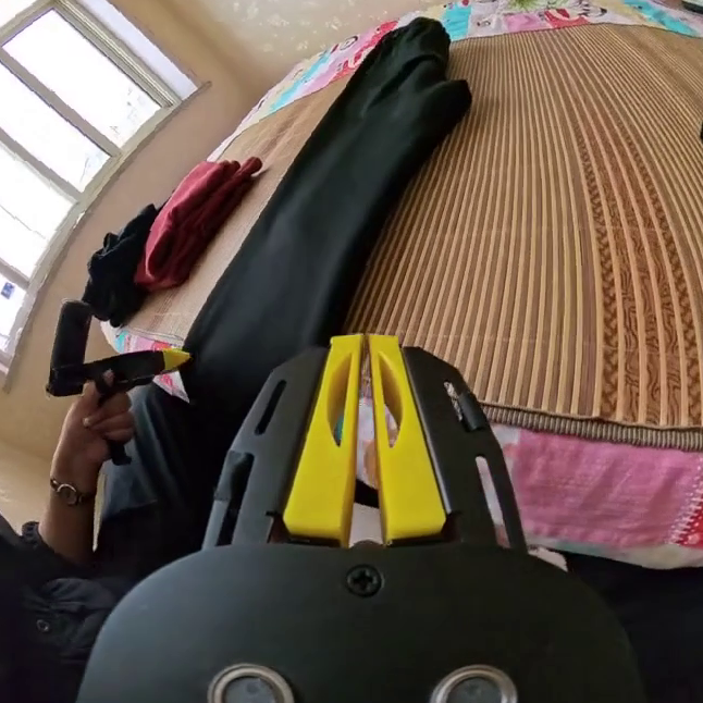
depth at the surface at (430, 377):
10 cm
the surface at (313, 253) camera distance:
27 cm
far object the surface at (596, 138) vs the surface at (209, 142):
the surface at (209, 142)
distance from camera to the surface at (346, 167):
30 cm
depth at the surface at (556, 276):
15 cm
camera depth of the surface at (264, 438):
8 cm
